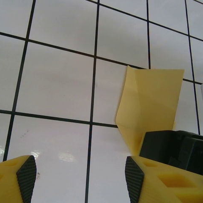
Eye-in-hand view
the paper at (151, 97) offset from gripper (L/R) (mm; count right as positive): 114
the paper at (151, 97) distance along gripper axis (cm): 17
